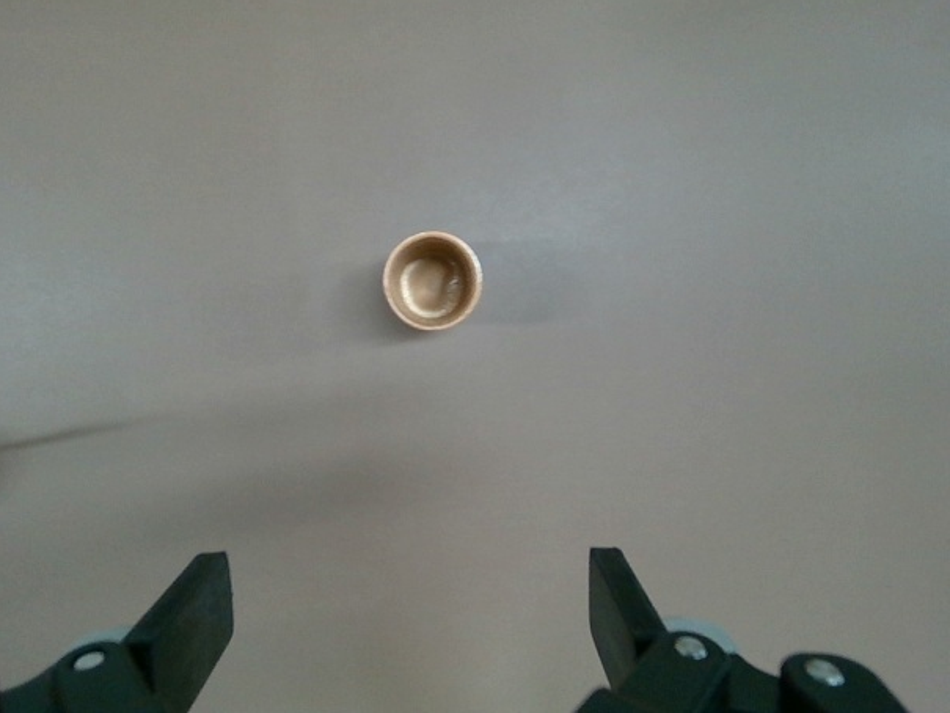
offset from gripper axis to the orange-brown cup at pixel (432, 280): left 0.004 meters; up 0.066 meters
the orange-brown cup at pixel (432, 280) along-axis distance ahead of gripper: 0.444 meters
